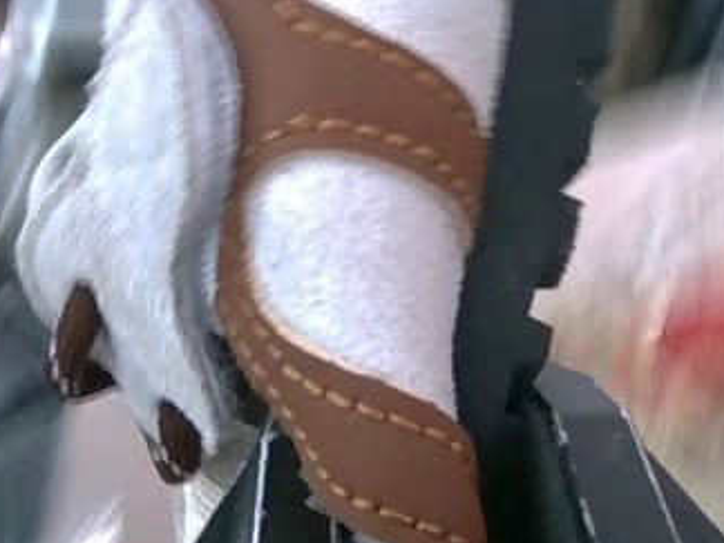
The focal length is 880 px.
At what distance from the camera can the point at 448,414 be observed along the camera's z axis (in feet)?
0.22

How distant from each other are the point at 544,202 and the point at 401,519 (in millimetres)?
33

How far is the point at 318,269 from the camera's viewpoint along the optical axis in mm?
68

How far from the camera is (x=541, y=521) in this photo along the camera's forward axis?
69 mm

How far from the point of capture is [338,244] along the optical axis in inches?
2.69

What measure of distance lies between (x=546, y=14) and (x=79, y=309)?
53 mm

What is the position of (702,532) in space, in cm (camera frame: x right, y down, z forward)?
(2.6, 2.0, 6.5)

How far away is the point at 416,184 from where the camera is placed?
72mm

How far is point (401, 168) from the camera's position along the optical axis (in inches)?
2.81

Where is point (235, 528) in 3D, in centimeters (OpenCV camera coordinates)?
(-0.9, 1.9, 6.4)

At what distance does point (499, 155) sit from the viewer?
0.08m

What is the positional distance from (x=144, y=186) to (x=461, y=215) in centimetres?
2.7

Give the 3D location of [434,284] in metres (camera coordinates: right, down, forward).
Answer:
(0.006, 0.001, 0.071)

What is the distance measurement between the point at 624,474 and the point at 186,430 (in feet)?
0.13

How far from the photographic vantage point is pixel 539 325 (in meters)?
0.08

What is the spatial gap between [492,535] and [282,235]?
0.03m

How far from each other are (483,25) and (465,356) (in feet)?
0.10

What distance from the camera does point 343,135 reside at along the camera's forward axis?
71 millimetres
